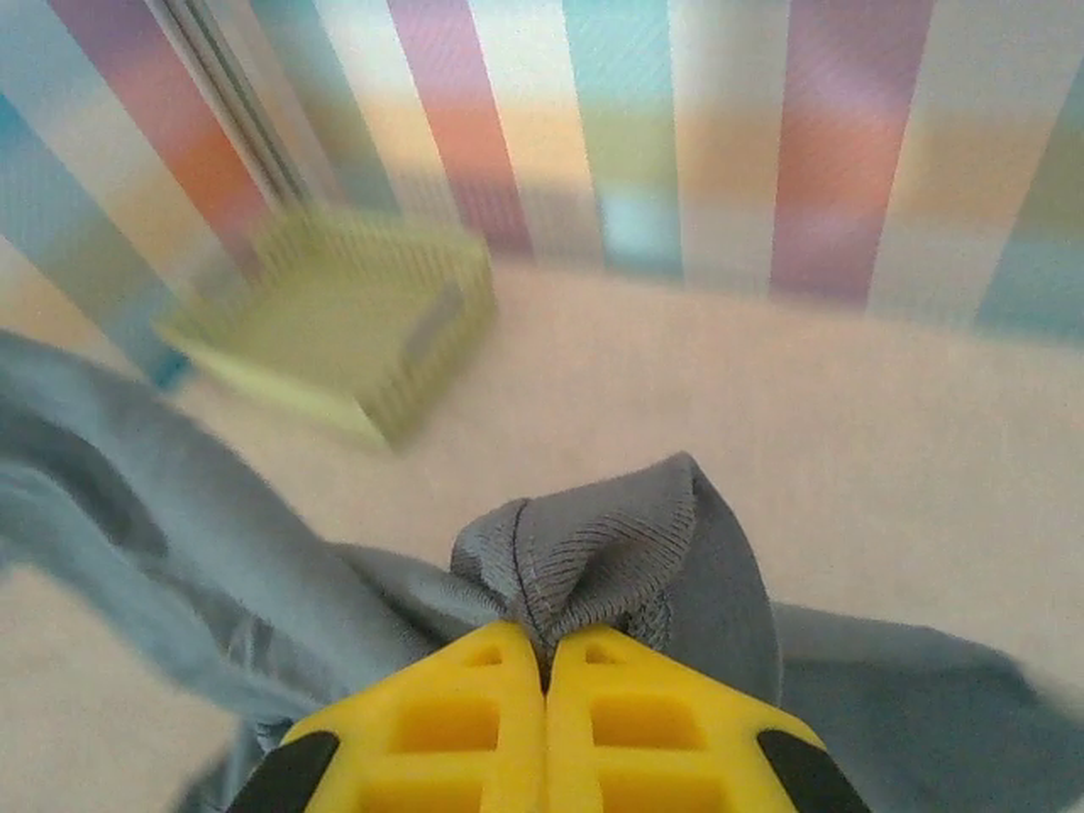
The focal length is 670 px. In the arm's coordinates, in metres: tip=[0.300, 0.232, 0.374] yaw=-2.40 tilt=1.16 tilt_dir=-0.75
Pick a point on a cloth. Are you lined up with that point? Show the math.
Cloth: at (652, 542)
Spot straight below the gripper: (544, 659)
Offset right in the picture ≈ 0.017 m
Offset up in the picture ≈ 0.017 m
Picture right, in the arm's axes = (cos(yaw), sin(yaw)) = (cos(-2.40), sin(-2.40)) = (-0.737, -0.675)
Picture up, in the arm's axes = (-sin(yaw), cos(yaw)) = (0.675, -0.737)
Move = offset right × picture right + offset up × picture up = 0.017 × (-0.737, -0.675) + 0.017 × (0.675, -0.737) = (-0.001, -0.024) m
New position = tip + move = (0.300, 0.232) + (-0.001, -0.024) = (0.299, 0.208) m
Length of the move = √((-0.001)² + (-0.024)²) = 0.024 m
Lined up (within 0.02 m)? 0.024 ≥ 0.02, so no
